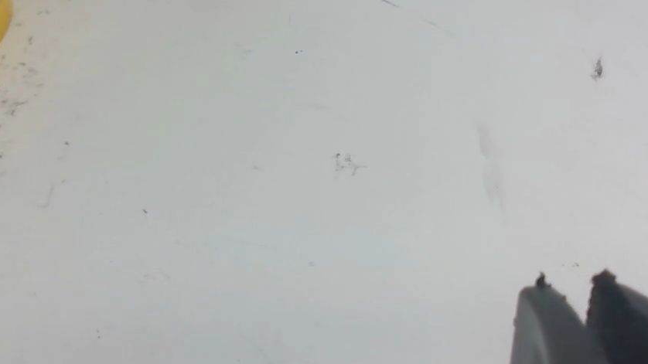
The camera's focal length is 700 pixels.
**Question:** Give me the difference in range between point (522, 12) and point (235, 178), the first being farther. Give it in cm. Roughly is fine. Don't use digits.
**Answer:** Ten centimetres.

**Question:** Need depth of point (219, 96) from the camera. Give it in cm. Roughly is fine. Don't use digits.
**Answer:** Thirty-five centimetres.

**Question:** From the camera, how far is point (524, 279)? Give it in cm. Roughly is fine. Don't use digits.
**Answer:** Twenty-seven centimetres.

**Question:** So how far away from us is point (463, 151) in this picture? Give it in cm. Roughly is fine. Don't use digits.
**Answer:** Thirty-two centimetres.

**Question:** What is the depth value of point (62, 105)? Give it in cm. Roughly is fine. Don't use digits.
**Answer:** Thirty-four centimetres.

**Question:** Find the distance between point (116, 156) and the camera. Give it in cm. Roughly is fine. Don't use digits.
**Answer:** Thirty-two centimetres.

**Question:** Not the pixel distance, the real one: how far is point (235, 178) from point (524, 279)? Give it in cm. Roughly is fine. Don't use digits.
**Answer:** Thirteen centimetres.

